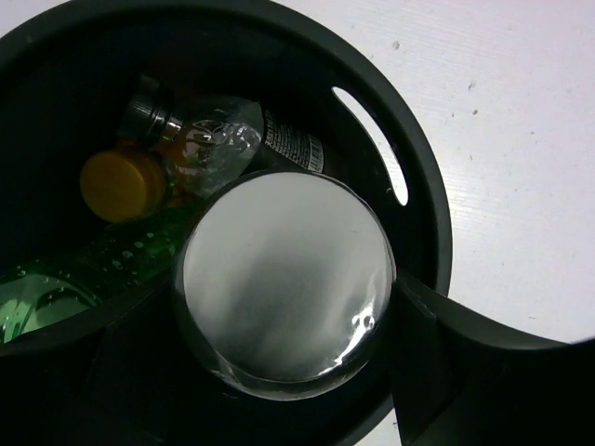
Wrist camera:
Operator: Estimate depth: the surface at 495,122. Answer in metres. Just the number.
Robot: 0.376
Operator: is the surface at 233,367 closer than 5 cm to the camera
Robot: No
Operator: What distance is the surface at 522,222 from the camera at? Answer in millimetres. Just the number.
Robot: 400
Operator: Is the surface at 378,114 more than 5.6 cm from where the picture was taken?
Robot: Yes
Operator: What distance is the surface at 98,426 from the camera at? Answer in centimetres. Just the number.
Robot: 7.9
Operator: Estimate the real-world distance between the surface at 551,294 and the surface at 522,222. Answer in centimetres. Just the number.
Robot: 9.7
